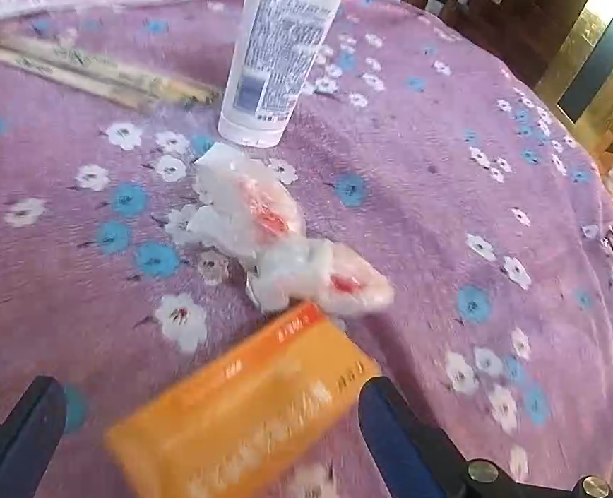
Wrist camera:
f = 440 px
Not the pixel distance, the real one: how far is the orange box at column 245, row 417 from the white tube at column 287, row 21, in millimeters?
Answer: About 197 millimeters
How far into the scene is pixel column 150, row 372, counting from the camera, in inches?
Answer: About 6.5 inches
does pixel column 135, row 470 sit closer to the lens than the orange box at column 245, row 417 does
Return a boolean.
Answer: True
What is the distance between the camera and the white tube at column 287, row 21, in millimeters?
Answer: About 215 millimeters
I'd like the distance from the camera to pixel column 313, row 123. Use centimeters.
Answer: About 30.3 centimeters
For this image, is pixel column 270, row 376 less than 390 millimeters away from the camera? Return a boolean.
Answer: True
